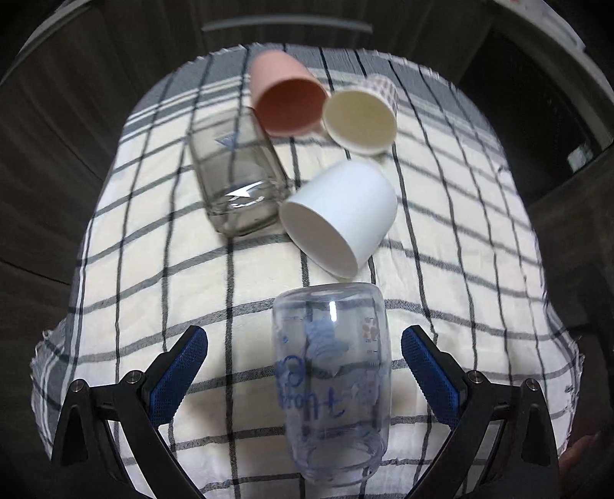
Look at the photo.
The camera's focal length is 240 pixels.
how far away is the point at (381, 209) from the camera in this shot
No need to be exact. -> roughly 144 mm
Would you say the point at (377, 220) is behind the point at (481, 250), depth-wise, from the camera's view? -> no
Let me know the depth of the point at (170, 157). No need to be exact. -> roughly 208 mm
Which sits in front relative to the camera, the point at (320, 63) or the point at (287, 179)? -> the point at (287, 179)
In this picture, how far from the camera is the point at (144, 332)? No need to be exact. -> roughly 160 mm
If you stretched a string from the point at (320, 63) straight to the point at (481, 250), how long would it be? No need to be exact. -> roughly 345 mm
